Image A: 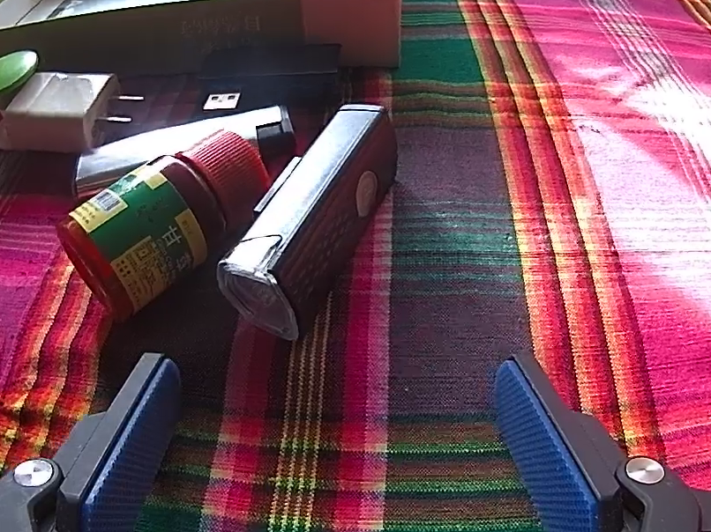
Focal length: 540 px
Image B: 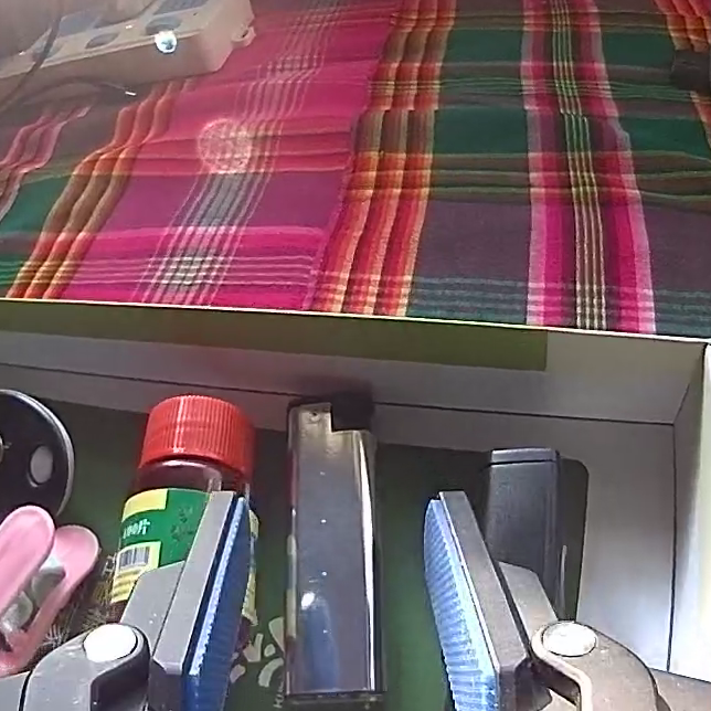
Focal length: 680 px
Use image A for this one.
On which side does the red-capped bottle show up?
Left
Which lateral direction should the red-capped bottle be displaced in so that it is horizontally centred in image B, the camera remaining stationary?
Right
